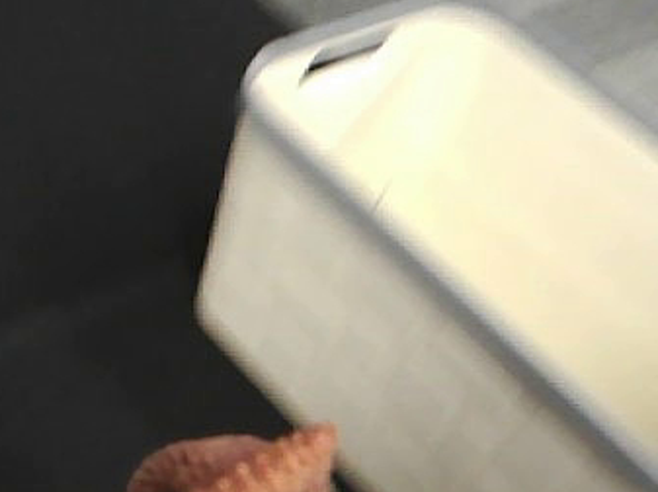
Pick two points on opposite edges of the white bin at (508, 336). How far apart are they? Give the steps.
True size ~ 30.7 cm
Opposite edges: (357, 486), (637, 125)
Apparent size = sqrt((637 - 357)**2 + (486 - 125)**2) = 457 px
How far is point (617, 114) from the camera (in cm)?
66.0
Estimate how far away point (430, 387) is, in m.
0.532
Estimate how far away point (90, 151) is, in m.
0.772
